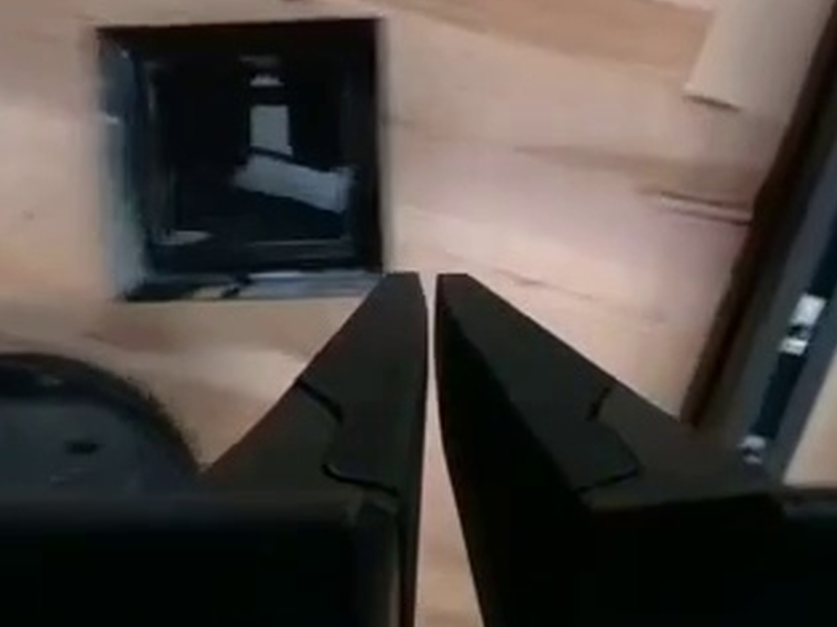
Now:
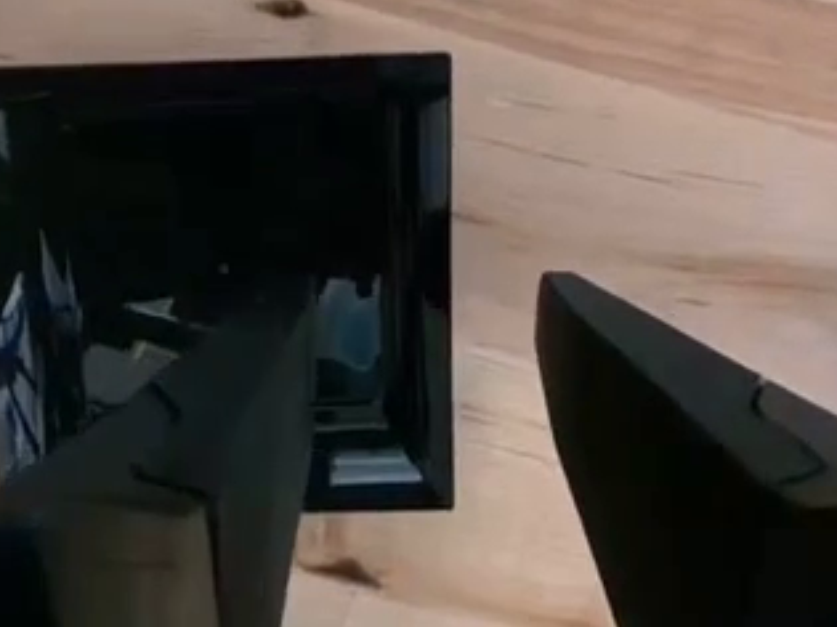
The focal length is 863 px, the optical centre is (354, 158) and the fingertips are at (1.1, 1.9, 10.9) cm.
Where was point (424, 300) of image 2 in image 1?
[373, 170]
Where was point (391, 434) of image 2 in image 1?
[358, 259]
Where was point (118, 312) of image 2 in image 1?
[184, 178]
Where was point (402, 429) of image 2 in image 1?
[365, 256]
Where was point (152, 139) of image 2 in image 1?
[210, 70]
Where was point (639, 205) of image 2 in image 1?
[503, 113]
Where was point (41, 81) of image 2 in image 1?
[147, 36]
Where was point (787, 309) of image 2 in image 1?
[598, 181]
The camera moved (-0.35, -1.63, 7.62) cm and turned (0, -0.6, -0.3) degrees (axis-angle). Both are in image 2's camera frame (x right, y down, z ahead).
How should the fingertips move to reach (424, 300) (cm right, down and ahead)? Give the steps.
Same point in image 1: (373, 170)
Lens distortion: small
Without the rotation = (373, 170) rotated by (0, 0.6, 0.3) degrees = (382, 170)
Shift in y = 170 − 300 = -130 px
Pixels from centre = 170 − 158 = 12 px
Depth = (focal length × move down − pixels from centre × move ahead) ÷ shift = (863 × (-1.63) − 12 × 7.62) ÷ (-130) = (-1406.69 − 91.44) ÷ (-130) = -1498.13 ÷ (-130) = 11.5 cm
Right of the camera = (x − centre x) × depth ÷ focal length = (424 − 354) × 11.5 ÷ 863 = 0.9 cm
Down from the camera = (y − centre y) × depth ÷ focal length = (300 − 158) × 11.5 ÷ 863 = 1.9 cm
Offset = (right, down, depth) − fingertips = (0.9, 1.9, 11.5) − (1.1, 1.9, 10.9) = (-0.2, 0.0, 0.6) cm
Between the fingers? maybe
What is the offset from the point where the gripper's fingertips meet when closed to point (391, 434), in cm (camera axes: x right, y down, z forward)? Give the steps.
Same point in image 1: (358, 259)
Lens distortion: small
Without the rotation = (358, 259) rotated by (0, 0.6, 0.3) degrees = (367, 259)
Shift in y = 259 − 434 = -175 px
Pixels from centre = 259 − 158 = 101 px
Depth = (focal length × move down − pixels from centre × move ahead) ÷ shift = (863 × (-1.63) − 101 × 7.62) ÷ (-175) = (-1406.69 − 769.62) ÷ (-175) = -2176.31 ÷ (-175) = 12.4 cm
Right of the camera = (x − centre x) × depth ÷ focal length = (391 − 354) × 12.4 ÷ 863 = 0.5 cm
Down from the camera = (y − centre y) × depth ÷ focal length = (434 − 158) × 12.4 ÷ 863 = 4.0 cm
Offset = (right, down, depth) − fingertips = (0.5, 4.0, 12.4) − (1.1, 1.9, 10.9) = (-0.6, 2.1, 1.5) cm
Between the fingers? no
